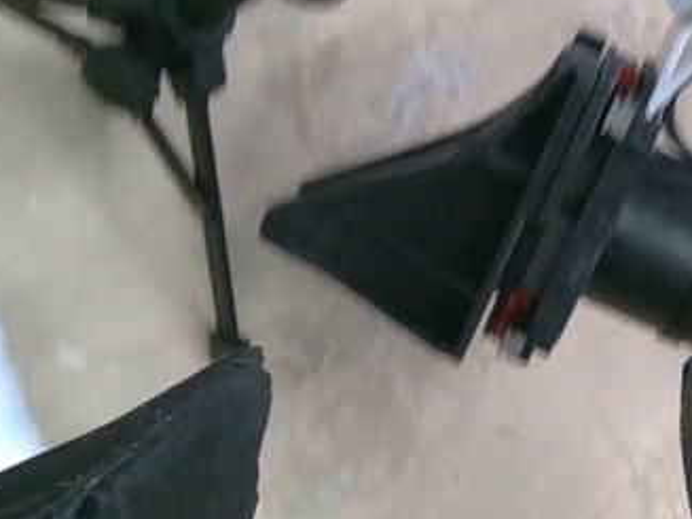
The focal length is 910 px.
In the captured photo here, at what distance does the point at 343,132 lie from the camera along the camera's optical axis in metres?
0.382

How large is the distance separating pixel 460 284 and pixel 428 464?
0.423ft

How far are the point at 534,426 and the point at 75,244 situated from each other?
0.219 m

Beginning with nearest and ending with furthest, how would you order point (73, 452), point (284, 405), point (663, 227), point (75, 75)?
point (73, 452) → point (663, 227) → point (75, 75) → point (284, 405)

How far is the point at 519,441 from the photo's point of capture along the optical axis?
41.3 centimetres

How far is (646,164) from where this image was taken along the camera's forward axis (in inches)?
9.90

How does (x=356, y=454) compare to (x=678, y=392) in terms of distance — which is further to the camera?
(x=678, y=392)

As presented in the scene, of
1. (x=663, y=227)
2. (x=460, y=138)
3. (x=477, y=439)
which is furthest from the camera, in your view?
(x=477, y=439)

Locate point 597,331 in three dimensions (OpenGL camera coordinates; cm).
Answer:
(13.0, -3.7, -45.6)

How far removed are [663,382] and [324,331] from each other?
0.721 feet

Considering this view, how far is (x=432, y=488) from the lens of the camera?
38.2 centimetres

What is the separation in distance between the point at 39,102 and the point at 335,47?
0.403 feet

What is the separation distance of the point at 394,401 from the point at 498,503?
7.3 centimetres

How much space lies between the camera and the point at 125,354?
12.55 inches

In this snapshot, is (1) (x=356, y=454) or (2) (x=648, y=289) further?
(1) (x=356, y=454)

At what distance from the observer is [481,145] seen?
26.2 cm

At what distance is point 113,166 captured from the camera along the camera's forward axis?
1.067ft

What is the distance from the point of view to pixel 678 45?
0.246 meters

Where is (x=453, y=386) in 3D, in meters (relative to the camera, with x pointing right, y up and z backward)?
(0.048, -0.055, -0.395)

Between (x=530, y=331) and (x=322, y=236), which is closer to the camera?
(x=530, y=331)

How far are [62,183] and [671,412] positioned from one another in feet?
1.093

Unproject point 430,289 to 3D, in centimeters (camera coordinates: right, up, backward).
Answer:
(2.7, -0.9, -28.3)

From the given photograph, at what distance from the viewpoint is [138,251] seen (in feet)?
1.071
